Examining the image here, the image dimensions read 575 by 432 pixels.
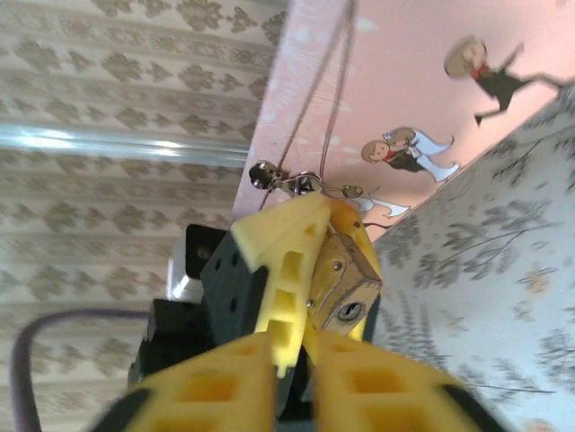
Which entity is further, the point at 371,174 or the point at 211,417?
the point at 371,174

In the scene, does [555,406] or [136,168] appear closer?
[555,406]

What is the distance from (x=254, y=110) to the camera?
2.535 ft

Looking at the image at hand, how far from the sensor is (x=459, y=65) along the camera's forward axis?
0.339 ft

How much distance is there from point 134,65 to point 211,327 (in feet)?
2.118

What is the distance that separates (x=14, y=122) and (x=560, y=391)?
0.974m

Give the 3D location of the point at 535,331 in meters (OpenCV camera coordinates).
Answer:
(0.113, 0.053, 0.159)

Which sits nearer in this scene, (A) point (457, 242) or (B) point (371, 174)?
(B) point (371, 174)

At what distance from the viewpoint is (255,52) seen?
24.87 inches

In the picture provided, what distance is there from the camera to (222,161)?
87.7cm

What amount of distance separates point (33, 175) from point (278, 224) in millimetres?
843

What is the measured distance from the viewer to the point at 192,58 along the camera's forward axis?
25.09 inches

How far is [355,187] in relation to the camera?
0.535 feet

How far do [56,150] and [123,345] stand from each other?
46.3 cm

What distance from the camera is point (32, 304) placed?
65.9 centimetres

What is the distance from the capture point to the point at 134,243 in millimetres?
755

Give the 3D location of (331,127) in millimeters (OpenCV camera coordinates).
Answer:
(16, -33, 131)

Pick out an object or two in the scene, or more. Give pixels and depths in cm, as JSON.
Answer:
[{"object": "brass padlock", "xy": [346, 281], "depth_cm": 11.1}, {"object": "keyhole", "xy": [351, 310], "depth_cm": 11.3}]
